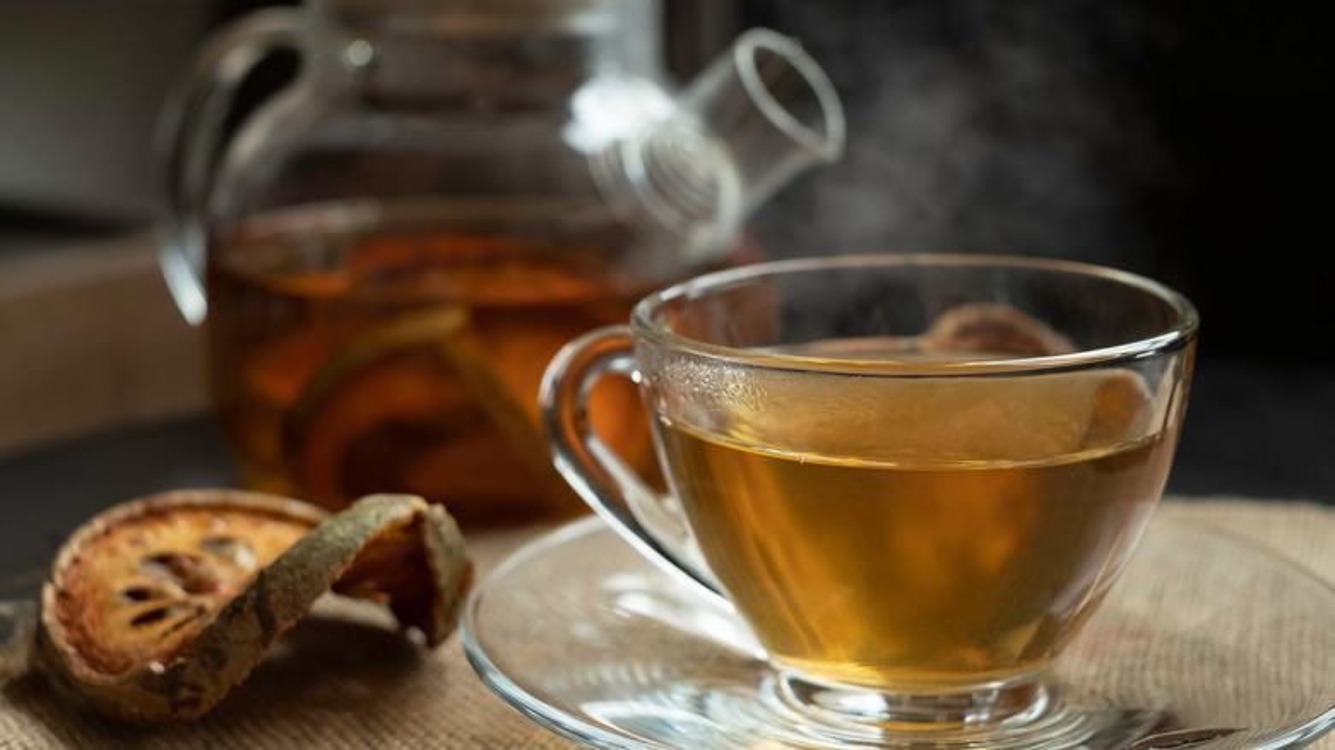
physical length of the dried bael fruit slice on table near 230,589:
77 millimeters.
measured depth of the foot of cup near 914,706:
393 millimeters.
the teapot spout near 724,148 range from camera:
541 millimeters.
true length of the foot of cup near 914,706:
46 millimeters.
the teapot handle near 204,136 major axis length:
76 millimeters.
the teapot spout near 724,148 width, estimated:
32 millimeters.
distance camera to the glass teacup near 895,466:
377 millimeters.
